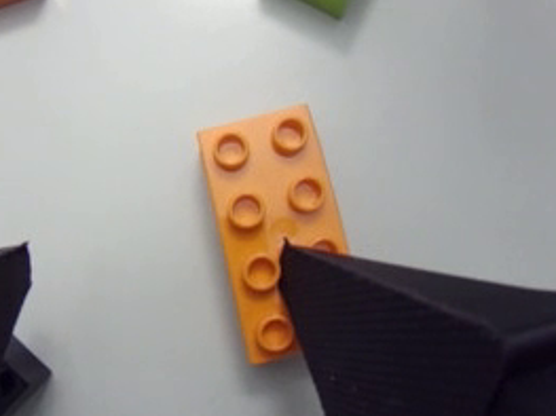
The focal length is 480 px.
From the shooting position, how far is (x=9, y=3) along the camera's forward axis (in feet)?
0.454

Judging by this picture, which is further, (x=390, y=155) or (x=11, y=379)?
(x=390, y=155)

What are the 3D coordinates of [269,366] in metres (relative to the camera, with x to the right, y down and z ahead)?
(-0.001, 0.047, 0.138)

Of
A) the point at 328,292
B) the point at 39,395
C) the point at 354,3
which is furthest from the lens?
the point at 354,3

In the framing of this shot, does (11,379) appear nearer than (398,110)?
Yes

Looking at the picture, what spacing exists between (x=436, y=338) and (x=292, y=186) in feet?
0.210

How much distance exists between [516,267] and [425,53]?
78mm

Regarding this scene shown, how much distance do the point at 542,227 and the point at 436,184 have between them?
0.046 metres

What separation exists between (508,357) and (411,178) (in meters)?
0.098

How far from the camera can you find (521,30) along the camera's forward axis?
0.523 ft

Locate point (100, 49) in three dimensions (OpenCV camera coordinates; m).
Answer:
(-0.057, -0.051, 0.142)

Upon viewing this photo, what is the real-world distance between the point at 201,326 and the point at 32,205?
0.064m

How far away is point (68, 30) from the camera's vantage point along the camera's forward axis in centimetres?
14.2

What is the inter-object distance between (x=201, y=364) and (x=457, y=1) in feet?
0.492

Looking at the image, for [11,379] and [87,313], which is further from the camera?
[87,313]

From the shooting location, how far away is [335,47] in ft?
0.493

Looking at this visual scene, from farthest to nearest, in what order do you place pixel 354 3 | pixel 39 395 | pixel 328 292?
1. pixel 354 3
2. pixel 39 395
3. pixel 328 292

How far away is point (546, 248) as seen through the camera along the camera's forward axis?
5.97 inches

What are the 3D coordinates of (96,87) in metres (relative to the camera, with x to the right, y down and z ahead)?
(-0.057, -0.038, 0.141)

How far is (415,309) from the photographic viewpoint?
7.3 centimetres

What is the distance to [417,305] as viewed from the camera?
2.87 inches

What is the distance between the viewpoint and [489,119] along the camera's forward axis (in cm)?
15.4

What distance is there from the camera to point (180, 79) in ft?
0.472
